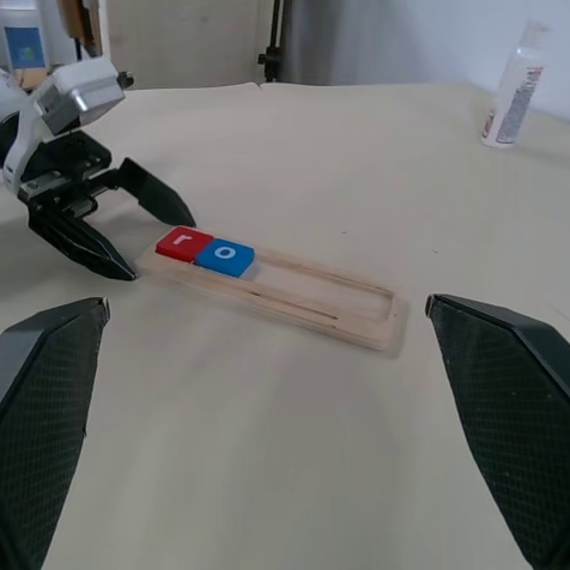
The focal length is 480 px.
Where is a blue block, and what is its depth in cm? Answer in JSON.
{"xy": [225, 258], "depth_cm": 33.4}
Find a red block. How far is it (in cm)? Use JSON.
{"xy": [183, 243], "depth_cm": 34.8}
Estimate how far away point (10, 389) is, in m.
0.06
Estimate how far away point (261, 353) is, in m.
0.28
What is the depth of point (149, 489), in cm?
20.5
